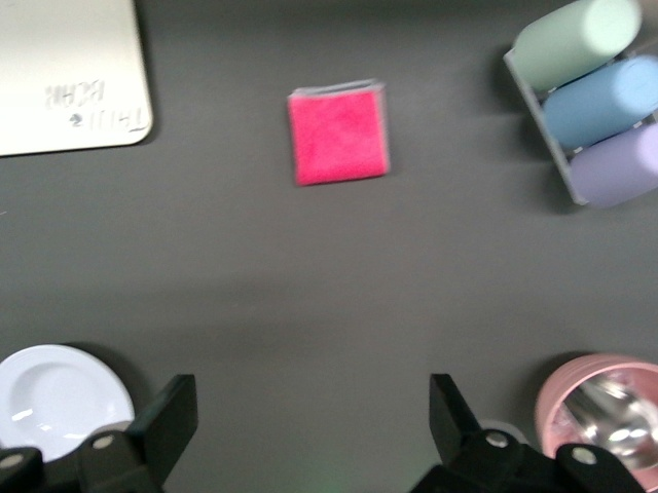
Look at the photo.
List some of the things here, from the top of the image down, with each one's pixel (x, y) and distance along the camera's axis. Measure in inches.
green cup: [576, 39], 14.3 in
white plate: [73, 75], 20.5 in
blue cup: [607, 102], 14.9 in
pink cloth: [338, 131], 19.9 in
cup rack: [562, 157], 19.6 in
purple cup: [619, 168], 15.8 in
white plate: [52, 397], 24.2 in
metal ladle: [610, 416], 21.1 in
pink bowl: [552, 430], 22.0 in

